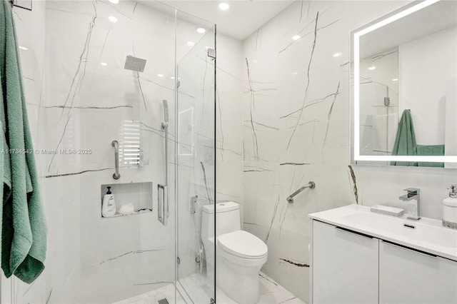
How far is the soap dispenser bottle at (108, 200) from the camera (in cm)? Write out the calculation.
Edge pixels: (108, 186), (108, 217)
Physical size ≈ 24.6 cm
Apparent size = 217 − 186 = 31 px
Focal length ≈ 230 px
Depth = focal length × physical size / apparent size = 230 × 24.6 / 31 = 182.5 cm
